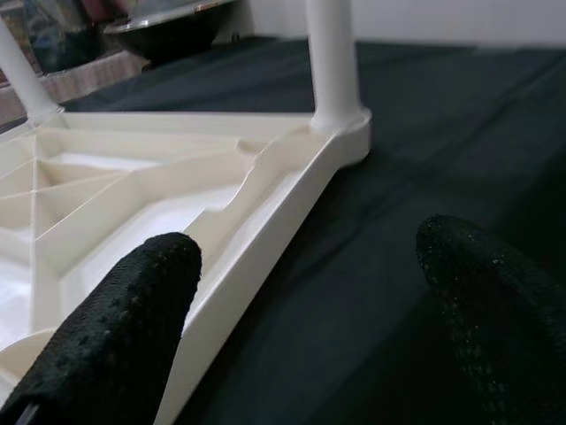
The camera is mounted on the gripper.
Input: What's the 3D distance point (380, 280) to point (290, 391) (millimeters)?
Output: 82 mm
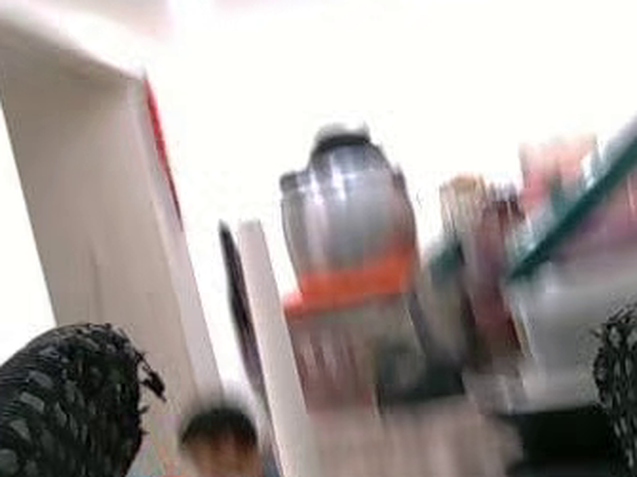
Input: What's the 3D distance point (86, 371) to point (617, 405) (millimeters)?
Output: 64 mm
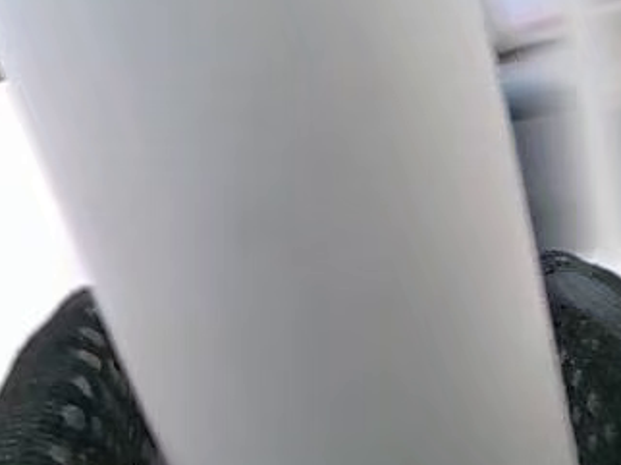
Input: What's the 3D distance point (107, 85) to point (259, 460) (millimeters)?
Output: 30 mm
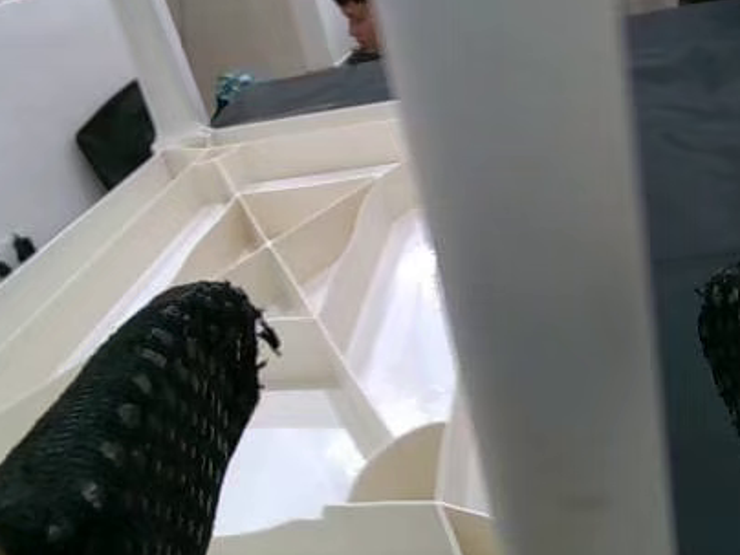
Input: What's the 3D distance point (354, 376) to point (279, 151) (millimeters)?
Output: 323 mm
